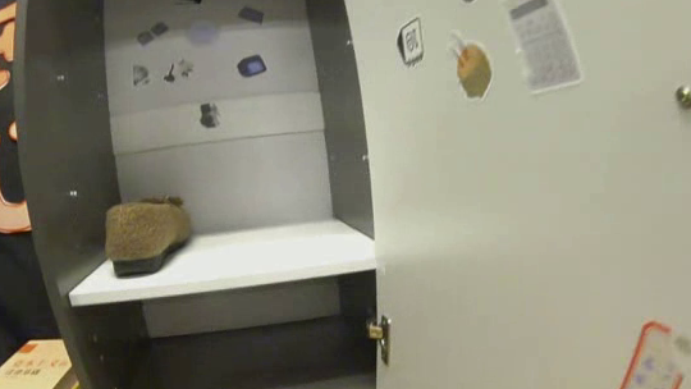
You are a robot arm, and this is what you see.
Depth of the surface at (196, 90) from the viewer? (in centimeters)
About 62 centimeters.
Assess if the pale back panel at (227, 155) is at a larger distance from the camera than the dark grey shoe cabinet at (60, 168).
Yes.
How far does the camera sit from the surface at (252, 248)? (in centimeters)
About 49 centimeters.
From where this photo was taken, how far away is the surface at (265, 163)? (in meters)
About 0.65 meters.
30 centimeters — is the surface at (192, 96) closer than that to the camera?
No.
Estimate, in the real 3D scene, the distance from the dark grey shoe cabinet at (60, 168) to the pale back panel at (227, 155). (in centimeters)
About 28 centimeters.
